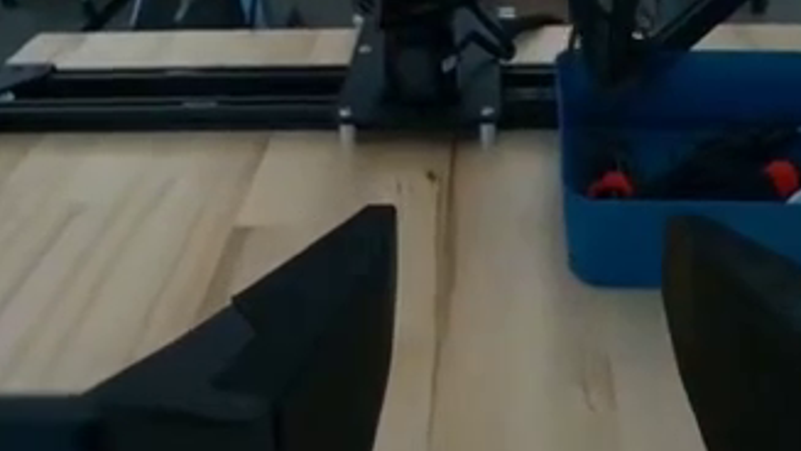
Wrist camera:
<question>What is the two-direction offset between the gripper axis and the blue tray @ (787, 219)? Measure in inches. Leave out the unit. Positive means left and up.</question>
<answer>(-6.3, -5.6)</answer>
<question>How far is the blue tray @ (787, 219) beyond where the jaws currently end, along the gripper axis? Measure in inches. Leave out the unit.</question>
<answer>11.2</answer>
